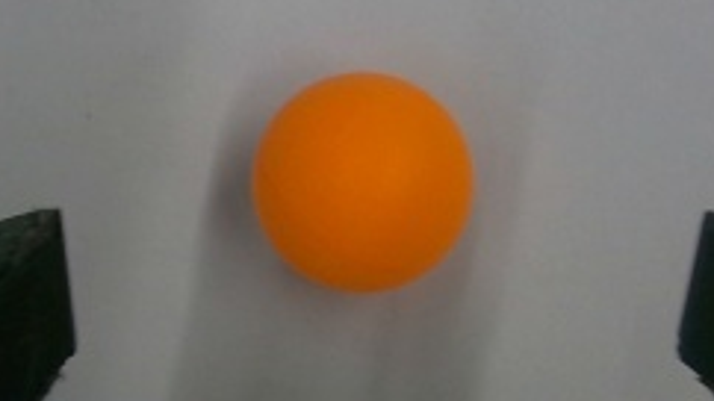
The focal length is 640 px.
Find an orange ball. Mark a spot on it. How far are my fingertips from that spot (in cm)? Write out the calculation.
Where the fingertips would meet: at (373, 234), depth ≈ 11.4 cm
Orange ball: at (364, 181), depth ≈ 10.8 cm
Forward = object depth - fingertip depth = 10.8 - 11.4 = -0.6 cm
Right of the fingertips ≈ -0.2 cm
Down from the fingertips ≈ -0.9 cm
Straight-line distance = √(forward² + right² + down²) = √((-0.6)² + (-0.2)² + (-0.9)²) = 1.1 cm
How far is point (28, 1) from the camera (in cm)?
15.0
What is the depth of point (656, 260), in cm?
14.7
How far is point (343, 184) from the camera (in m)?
0.108
